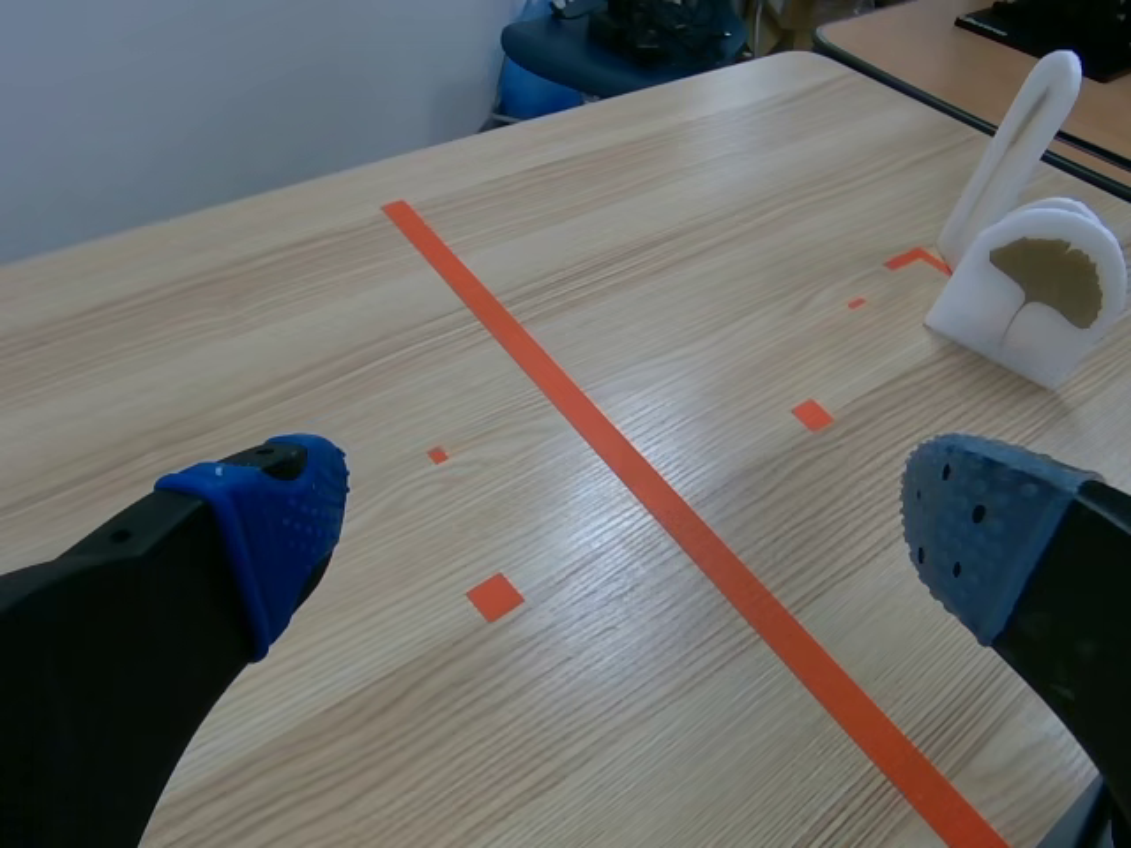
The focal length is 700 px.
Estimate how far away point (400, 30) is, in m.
1.410
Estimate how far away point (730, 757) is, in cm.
28.5
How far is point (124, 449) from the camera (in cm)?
36.9
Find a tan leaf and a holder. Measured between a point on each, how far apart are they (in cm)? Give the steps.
Tan leaf: pixel (1047, 274), depth ≈ 40.9 cm
Holder: pixel (1043, 318), depth ≈ 42.0 cm
Offset in the image plane ≈ 2.5 cm
Depth offset = 42.0 − 40.9 = 1.1 cm
Distance = √(offset in the image plane² + depth offset²) = √(2.5² + 1.1²) = 2.7 cm
